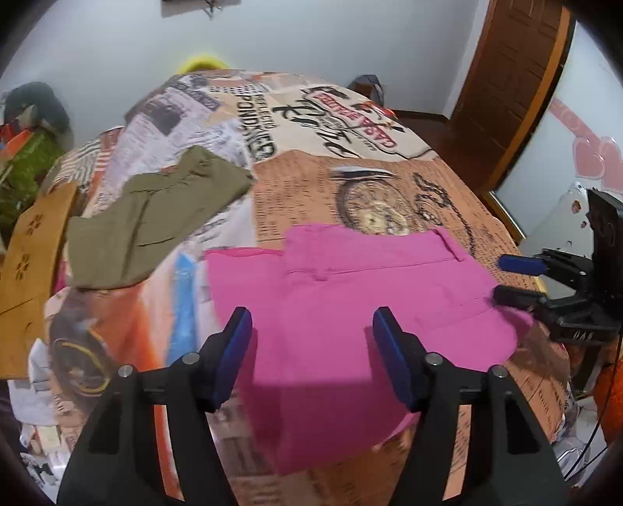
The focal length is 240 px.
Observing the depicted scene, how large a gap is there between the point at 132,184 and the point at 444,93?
8.211 ft

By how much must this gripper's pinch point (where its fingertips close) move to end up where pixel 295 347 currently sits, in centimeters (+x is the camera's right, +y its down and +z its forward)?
(-1.0, 2.4, 0.7)

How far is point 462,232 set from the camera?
31.4 cm

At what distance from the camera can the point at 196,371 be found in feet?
0.215

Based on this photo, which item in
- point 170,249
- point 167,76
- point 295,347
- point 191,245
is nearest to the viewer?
point 295,347

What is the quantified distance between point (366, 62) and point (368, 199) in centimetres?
160.2

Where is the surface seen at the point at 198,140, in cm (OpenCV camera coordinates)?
(-24.0, -23.2, 42.3)

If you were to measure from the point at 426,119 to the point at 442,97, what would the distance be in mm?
315

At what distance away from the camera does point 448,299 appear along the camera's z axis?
0.174m

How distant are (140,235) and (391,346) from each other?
0.357 m

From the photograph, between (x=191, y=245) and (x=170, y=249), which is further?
(x=170, y=249)

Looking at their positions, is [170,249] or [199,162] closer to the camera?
[170,249]

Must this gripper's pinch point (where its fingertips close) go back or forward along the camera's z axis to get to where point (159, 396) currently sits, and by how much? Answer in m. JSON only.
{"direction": "back", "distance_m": 0.073}

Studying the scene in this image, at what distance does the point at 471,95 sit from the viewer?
145.3 cm

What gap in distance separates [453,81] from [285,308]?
2546mm

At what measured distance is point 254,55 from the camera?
3.284 feet

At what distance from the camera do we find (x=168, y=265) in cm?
23.7

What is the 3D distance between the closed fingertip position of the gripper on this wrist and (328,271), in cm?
5.7

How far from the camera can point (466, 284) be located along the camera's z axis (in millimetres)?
188

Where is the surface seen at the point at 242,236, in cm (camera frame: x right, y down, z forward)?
(-6.9, -1.4, 22.6)

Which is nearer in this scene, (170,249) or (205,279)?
(205,279)

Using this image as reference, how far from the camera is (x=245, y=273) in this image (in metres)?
0.183

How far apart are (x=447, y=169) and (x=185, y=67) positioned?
1362 mm

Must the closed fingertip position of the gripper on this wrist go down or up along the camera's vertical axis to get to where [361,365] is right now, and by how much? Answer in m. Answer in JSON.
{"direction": "down", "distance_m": 0.034}

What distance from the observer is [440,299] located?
174 millimetres

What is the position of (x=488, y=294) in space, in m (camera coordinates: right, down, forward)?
(0.164, 0.040, 0.177)

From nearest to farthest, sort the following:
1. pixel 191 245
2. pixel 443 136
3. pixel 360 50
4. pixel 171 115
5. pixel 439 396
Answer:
pixel 439 396
pixel 191 245
pixel 171 115
pixel 360 50
pixel 443 136
